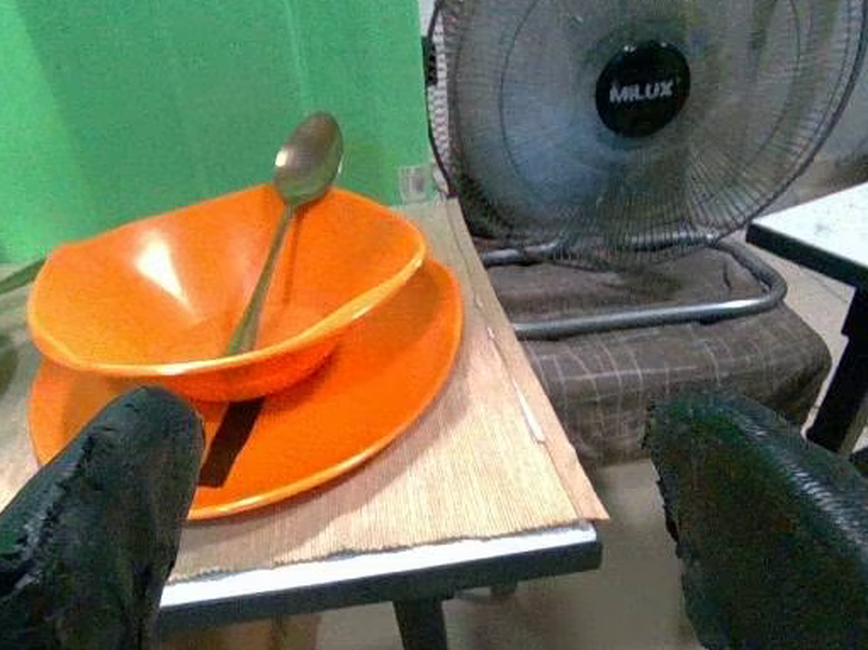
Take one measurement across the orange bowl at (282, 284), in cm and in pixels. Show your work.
True span ~ 16.7 cm
Endpoints: (43, 352), (424, 244)
Apparent span = sqrt((424 - 43)**2 + (352 - 244)**2) = 396 px
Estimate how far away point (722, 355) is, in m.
0.725
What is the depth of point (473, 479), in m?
0.260
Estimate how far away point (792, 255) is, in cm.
41.9
